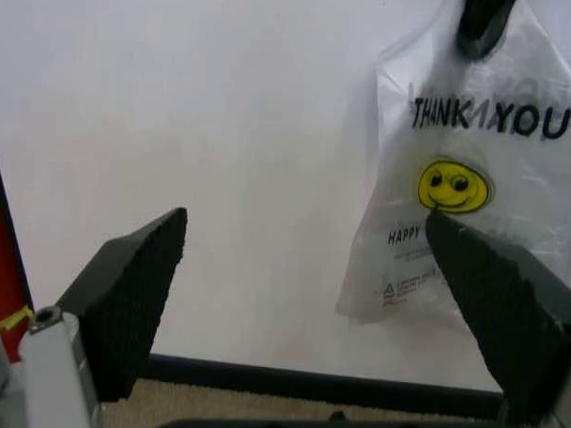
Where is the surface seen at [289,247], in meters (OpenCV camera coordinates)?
(0.008, 0.044, 0.540)

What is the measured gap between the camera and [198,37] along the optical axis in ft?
1.51

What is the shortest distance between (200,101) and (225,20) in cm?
10.0

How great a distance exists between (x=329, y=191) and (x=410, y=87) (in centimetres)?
17.5

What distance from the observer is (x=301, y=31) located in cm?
44.9

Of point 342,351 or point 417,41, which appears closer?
point 417,41

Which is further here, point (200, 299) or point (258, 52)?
point (200, 299)

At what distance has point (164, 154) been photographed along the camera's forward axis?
511mm

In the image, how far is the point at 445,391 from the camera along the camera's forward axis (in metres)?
0.60

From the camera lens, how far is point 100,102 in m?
0.49

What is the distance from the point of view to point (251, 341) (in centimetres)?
59.8

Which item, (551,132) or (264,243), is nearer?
(551,132)

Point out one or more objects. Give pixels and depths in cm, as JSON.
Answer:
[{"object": "bag", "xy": [470, 179], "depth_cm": 45.4}]

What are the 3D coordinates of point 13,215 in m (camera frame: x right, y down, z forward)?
(-0.510, 0.002, 0.560)

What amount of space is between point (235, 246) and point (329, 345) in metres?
0.23

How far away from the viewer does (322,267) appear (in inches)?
21.50

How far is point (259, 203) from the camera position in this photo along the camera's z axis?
52.2 cm

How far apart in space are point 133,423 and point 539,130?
2.430 feet
